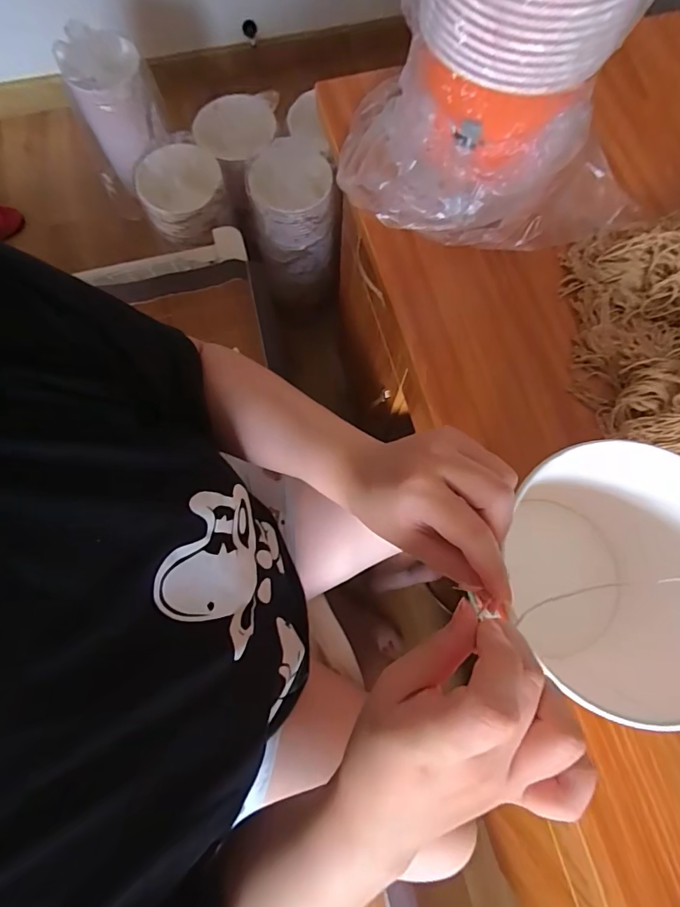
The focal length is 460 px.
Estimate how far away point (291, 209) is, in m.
0.953
